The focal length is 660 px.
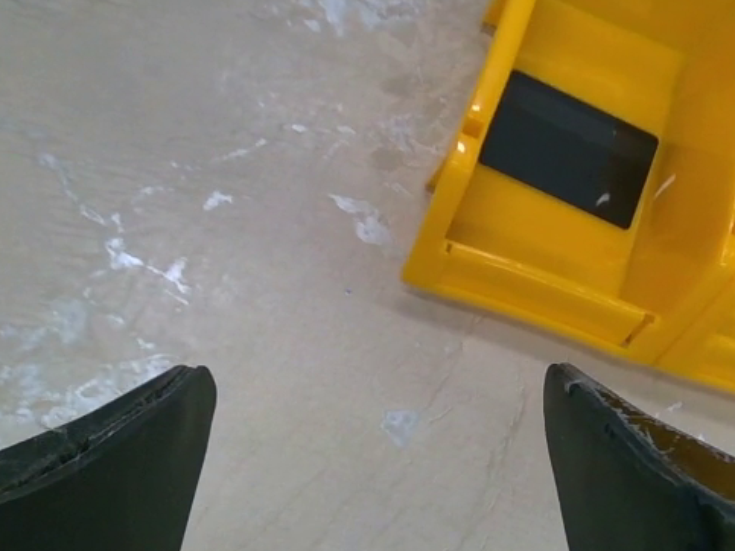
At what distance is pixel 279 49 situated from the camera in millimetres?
317

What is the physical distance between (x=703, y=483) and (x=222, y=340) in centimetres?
24.5

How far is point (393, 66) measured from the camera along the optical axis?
32.1 cm

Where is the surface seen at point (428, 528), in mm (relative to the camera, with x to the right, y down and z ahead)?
(28, 116, 298)

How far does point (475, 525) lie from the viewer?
300 mm

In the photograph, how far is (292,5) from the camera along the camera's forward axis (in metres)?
0.32

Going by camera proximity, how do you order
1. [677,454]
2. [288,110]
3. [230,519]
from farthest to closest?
[288,110], [230,519], [677,454]

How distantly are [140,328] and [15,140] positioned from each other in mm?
101

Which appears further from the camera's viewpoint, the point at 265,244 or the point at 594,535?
the point at 265,244

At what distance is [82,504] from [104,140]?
0.808ft

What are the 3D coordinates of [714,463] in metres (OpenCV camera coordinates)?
(0.047, 0.025, 0.085)

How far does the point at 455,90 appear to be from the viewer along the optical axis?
0.32 meters

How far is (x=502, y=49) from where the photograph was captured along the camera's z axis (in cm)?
24.3

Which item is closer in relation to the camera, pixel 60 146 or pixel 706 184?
pixel 706 184

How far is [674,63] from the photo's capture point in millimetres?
330

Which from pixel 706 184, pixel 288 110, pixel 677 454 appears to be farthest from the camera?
pixel 288 110

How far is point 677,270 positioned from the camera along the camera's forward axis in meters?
0.27

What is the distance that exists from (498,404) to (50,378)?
20.0 centimetres

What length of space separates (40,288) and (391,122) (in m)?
0.18

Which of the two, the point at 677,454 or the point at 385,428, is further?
the point at 385,428

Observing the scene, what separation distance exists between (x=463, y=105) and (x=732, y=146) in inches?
4.90

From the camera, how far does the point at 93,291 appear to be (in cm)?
29.7

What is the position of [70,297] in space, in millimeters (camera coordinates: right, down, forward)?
(-130, 10, 296)
